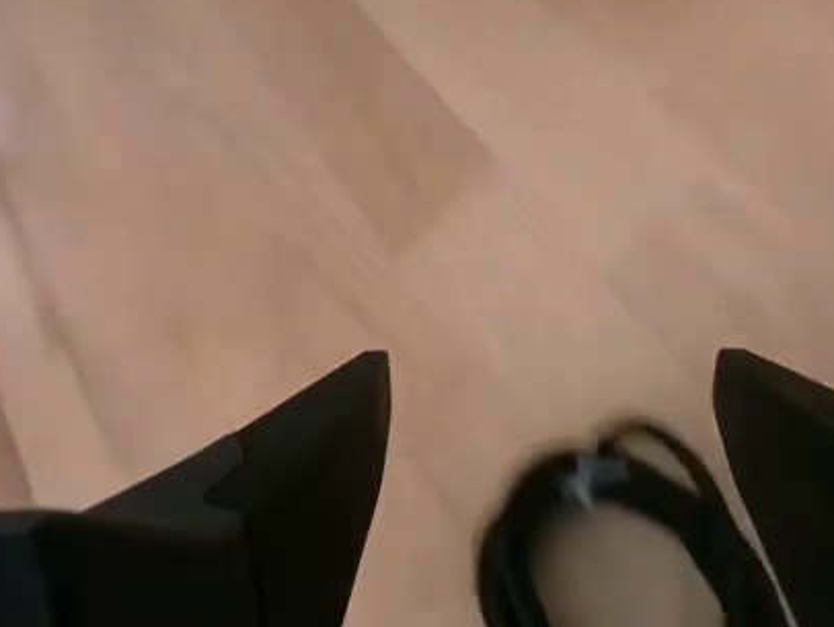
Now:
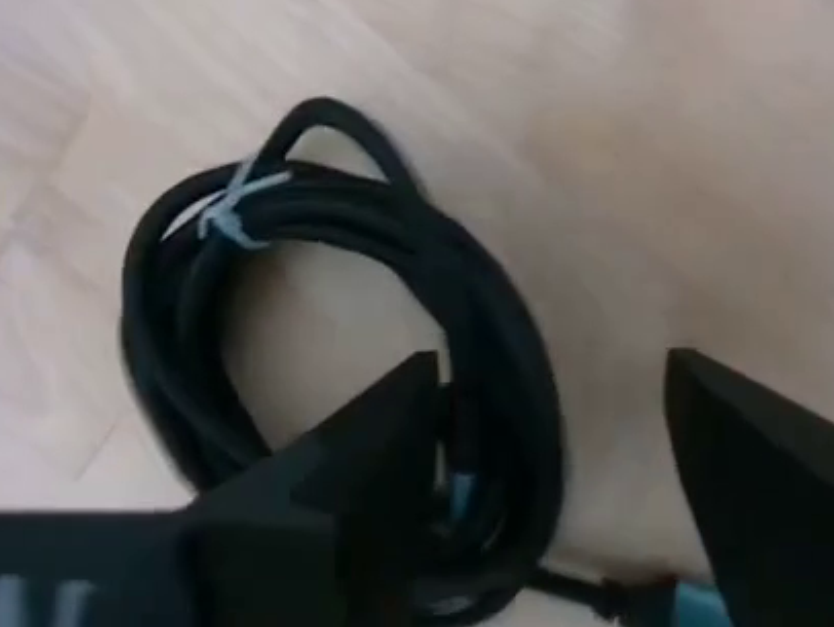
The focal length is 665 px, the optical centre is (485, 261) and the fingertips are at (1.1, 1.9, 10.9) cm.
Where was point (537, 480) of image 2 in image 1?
out of view
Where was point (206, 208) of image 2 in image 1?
[572, 484]
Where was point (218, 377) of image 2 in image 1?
[535, 590]
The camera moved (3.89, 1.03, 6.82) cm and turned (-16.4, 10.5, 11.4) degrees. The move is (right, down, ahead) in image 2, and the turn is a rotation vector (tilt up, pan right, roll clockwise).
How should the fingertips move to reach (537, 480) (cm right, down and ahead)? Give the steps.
Match in image 1: out of view, so can't triangulate
Depth by eye ≈ 10.1 cm
Right of the camera = (x − centre x) × depth / focal length = (537 − 485) × 10.1 / 665 = 0.8 cm
Down from the camera = (y − centre y) × depth / focal length = (480 − 261) × 10.1 / 665 = 3.3 cm
Offset = (right, down, depth) − fingertips = (0.8, 3.3, 10.1) − (1.1, 1.9, 10.9) = (-0.3, 1.4, -0.8) cm
If I closed now, would that point be between the fingertips? maybe
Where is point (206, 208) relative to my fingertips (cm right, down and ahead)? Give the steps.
Match in image 1: (572, 484)
Lens distortion: small
Without the rotation = (572, 484) rotated by (16.4, -10.5, -11.4) degrees = (470, 277)
Parallax in x = 470 − 206 = 264 px
Pixels from centre = 470 − 485 = -15 px
Depth = (focal length × move right − pixels from centre × move ahead) / parallax = (665 × 3.89 − (-15) × 6.82) / 264 = (2586.85 − (-102.3)) / 264 = 2689.15 / 264 = 10.2 cm
Right of the camera = (x − centre x) × depth / focal length = (206 − 485) × 10.2 / 665 = -4.3 cm
Down from the camera = (y − centre y) × depth / focal length = (208 − 261) × 10.2 / 665 = -0.8 cm
Offset = (right, down, depth) − fingertips = (-4.3, -0.8, 10.2) − (1.1, 1.9, 10.9) = (-5.4, -2.7, -0.7) cm
If I closed now, would that point be between the fingertips? no
